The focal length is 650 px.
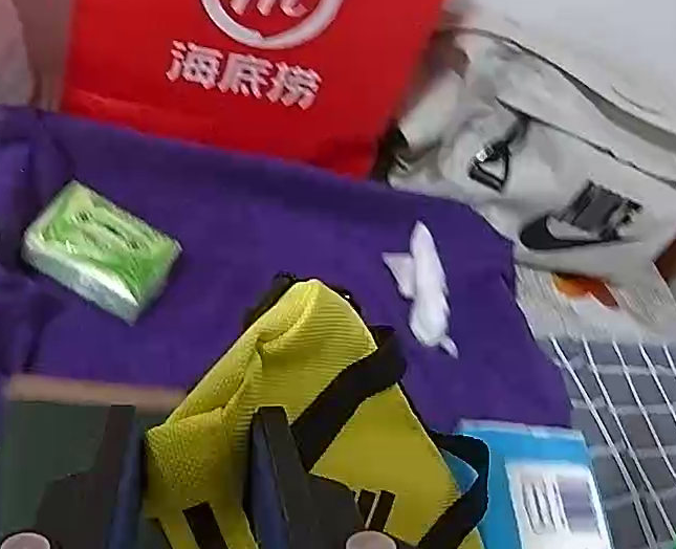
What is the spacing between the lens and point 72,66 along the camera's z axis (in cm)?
37.0

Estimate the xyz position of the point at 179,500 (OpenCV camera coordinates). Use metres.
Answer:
(-0.027, 0.041, 0.107)

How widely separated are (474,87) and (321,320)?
14.66 inches

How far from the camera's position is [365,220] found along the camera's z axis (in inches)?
18.38

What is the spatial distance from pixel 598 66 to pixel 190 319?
390 millimetres

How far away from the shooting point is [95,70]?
375 mm

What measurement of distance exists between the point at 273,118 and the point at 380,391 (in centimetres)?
30.3

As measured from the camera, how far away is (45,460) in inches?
8.03

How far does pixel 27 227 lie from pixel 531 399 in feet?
1.025

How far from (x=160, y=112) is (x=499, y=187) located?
0.257 metres

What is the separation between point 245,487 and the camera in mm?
112

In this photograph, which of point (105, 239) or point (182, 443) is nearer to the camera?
point (182, 443)

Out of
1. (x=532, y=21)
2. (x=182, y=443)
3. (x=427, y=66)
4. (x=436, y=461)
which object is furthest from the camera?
(x=532, y=21)

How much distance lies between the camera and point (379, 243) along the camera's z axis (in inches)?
18.30

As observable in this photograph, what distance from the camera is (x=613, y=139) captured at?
494 mm

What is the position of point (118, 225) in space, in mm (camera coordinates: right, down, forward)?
(-119, -27, 335)

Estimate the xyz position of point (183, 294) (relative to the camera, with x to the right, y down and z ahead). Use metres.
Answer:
(-0.088, 0.012, 0.361)

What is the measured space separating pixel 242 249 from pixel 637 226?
0.362 meters

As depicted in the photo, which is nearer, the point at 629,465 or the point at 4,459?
the point at 4,459

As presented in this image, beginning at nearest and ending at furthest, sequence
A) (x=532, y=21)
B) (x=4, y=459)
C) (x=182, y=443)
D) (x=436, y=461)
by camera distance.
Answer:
(x=182, y=443)
(x=436, y=461)
(x=4, y=459)
(x=532, y=21)

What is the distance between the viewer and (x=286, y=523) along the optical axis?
0.087 metres

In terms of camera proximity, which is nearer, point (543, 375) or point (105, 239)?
point (105, 239)

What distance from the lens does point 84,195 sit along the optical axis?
339 mm
